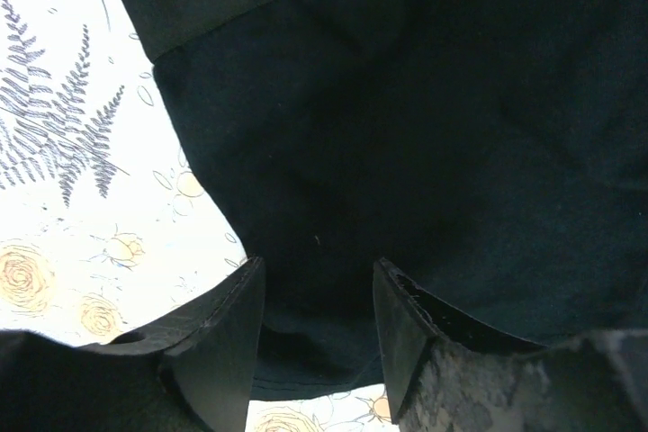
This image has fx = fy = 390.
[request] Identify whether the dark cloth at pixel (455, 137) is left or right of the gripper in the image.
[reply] right
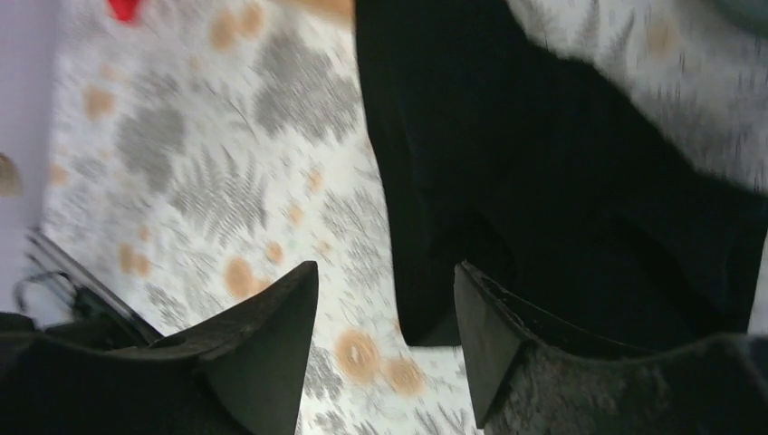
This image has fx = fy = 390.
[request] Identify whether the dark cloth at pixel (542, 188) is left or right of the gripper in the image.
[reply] right
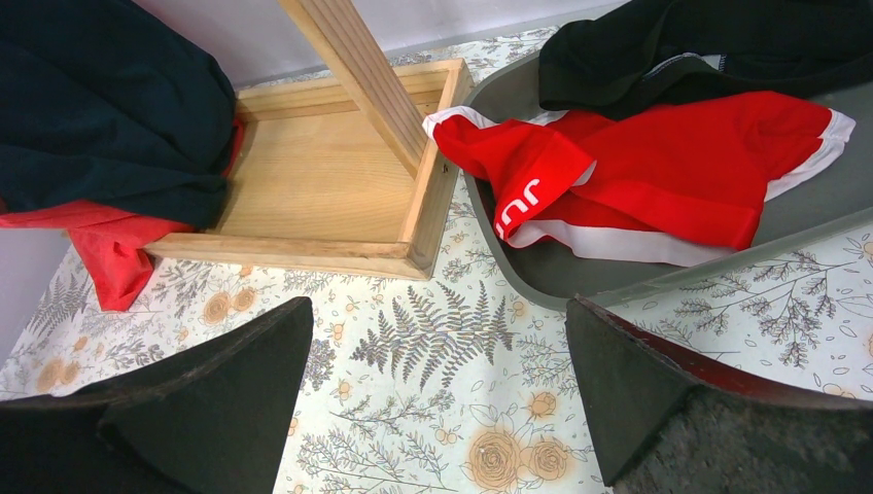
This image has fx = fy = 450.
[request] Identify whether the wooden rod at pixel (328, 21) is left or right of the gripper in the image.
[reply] left
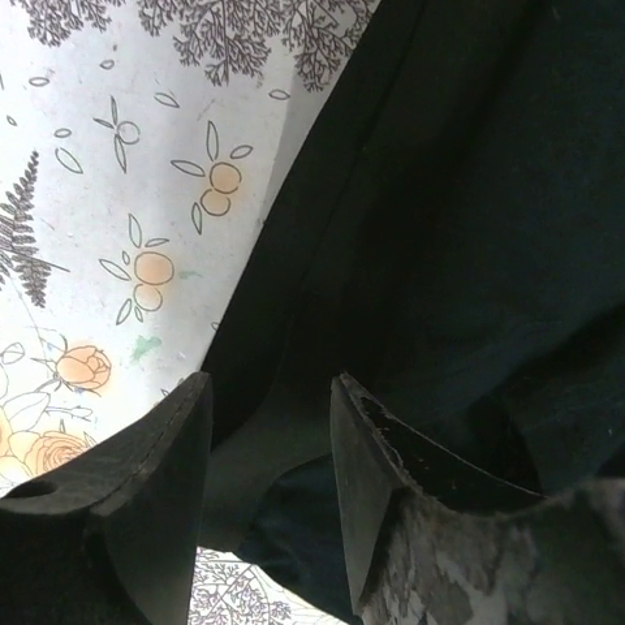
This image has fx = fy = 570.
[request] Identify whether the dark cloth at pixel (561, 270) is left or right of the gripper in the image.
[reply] right
